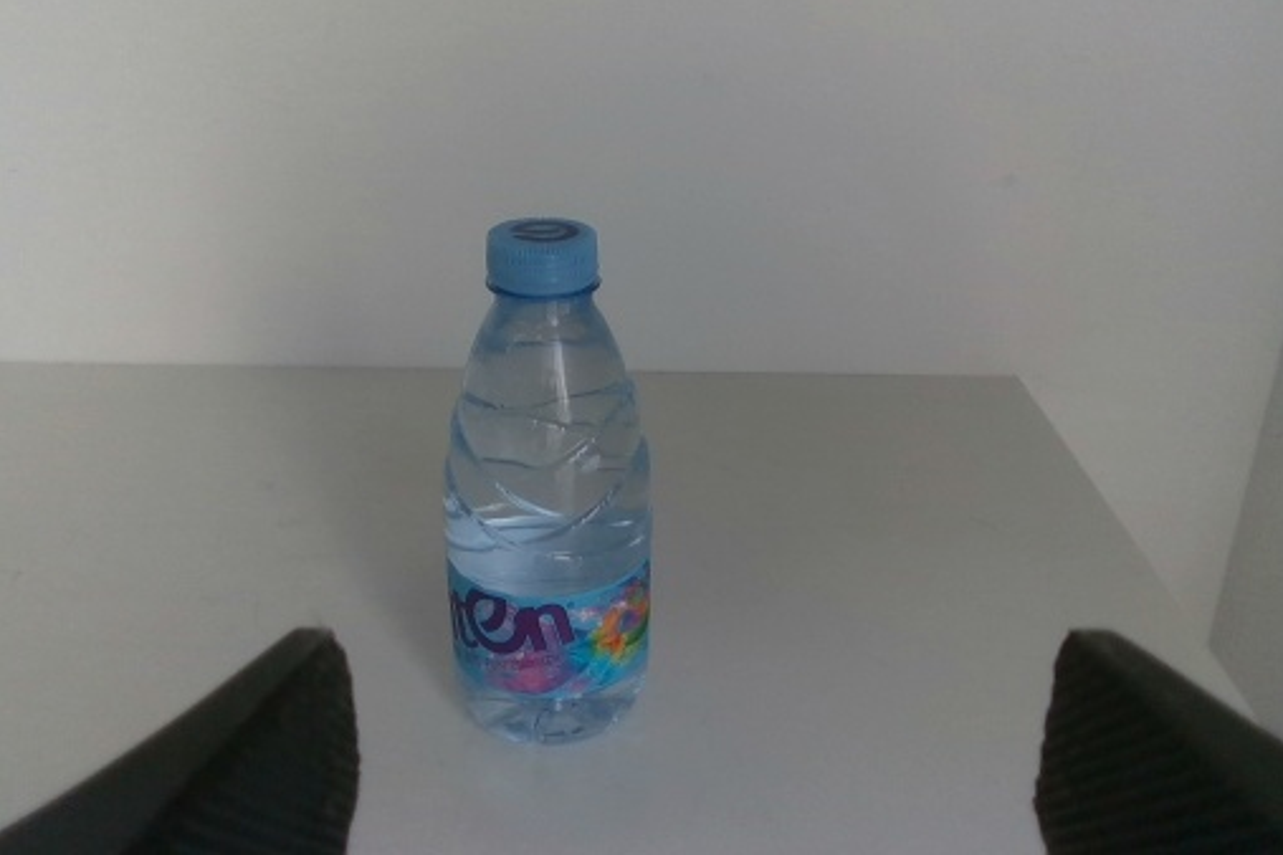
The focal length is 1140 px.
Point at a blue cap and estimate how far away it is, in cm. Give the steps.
Pixel: (540, 249)
Endpoints: (487, 258), (595, 258)
Size in the image = 595 - 487 = 108 px
Real size ≈ 3.1 cm
Distance from the camera = focal length * real size / size in the image = 1140 * 3.1 / 108 = 32.7 cm
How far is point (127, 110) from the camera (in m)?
0.600
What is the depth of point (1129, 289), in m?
0.641
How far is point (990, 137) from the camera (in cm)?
60.4
